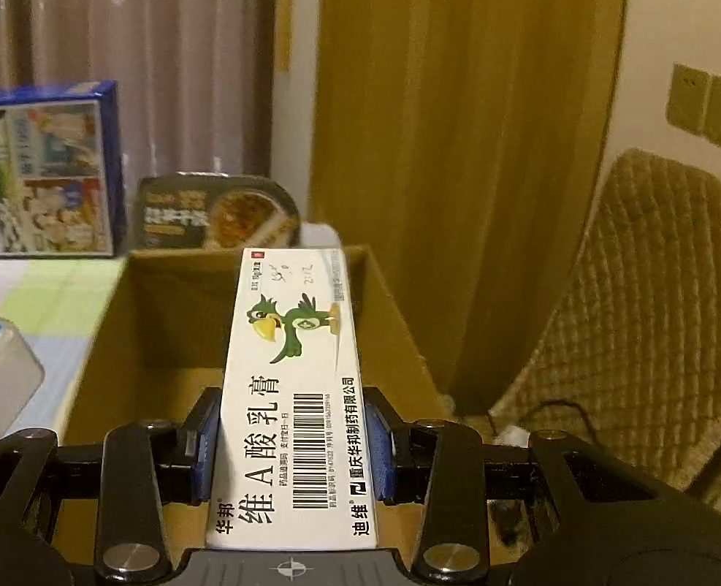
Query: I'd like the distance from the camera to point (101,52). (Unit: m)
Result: 1.326 meters
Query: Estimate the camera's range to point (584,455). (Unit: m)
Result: 0.083 meters
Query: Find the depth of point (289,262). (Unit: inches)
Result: 7.0 inches
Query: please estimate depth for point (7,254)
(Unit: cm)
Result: 63.5 centimeters
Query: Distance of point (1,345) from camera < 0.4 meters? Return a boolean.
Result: true
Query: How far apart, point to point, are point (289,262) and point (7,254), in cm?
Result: 64.6 centimeters
